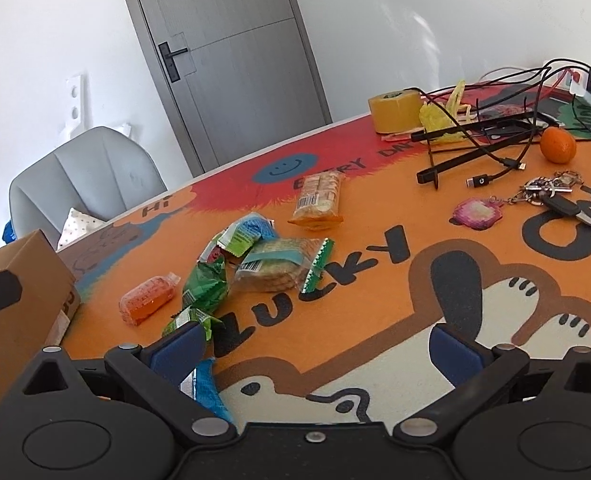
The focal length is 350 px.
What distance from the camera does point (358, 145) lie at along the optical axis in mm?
479

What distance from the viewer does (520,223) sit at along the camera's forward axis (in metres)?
0.239

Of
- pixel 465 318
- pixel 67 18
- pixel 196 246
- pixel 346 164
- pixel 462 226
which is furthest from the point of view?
pixel 67 18

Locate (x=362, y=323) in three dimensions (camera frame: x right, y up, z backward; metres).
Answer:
(0.042, -0.053, -0.217)

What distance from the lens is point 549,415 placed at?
0.049 m

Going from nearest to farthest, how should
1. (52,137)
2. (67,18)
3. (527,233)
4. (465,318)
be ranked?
(465,318) → (527,233) → (67,18) → (52,137)

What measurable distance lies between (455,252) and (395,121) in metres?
0.282

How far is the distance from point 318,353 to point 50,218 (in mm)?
918

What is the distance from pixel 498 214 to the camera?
25.6 centimetres

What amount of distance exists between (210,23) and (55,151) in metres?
1.141

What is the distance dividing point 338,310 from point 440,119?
0.301m

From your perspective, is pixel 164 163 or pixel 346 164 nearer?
pixel 346 164

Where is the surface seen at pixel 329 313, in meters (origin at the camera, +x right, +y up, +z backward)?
(0.022, -0.049, -0.233)

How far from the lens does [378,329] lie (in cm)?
20.8

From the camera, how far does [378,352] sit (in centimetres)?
19.3

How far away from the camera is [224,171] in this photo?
1.830 ft

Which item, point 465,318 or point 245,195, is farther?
point 245,195

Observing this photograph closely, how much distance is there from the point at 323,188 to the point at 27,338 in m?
0.310

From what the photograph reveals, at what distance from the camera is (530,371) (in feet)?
0.235

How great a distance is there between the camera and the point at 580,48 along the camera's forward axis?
1.330 ft

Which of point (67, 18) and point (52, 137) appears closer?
point (67, 18)

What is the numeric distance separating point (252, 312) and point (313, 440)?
207 mm

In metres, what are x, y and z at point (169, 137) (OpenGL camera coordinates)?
(-0.684, 0.548, -1.783)
